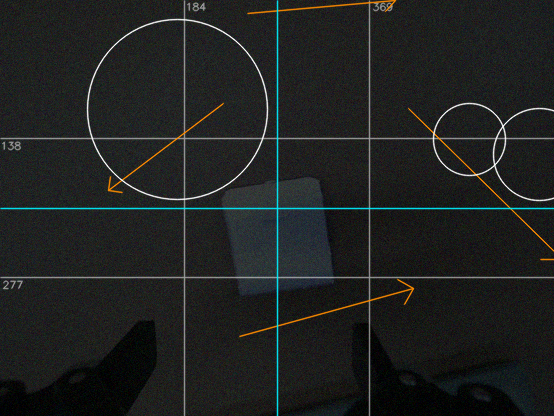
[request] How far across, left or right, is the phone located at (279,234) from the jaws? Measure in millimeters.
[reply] My estimate is 12 mm right.
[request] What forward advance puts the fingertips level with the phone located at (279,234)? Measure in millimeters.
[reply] 111 mm forward.
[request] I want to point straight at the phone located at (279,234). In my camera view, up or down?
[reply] It has to go up to point at the phone located at (279,234).
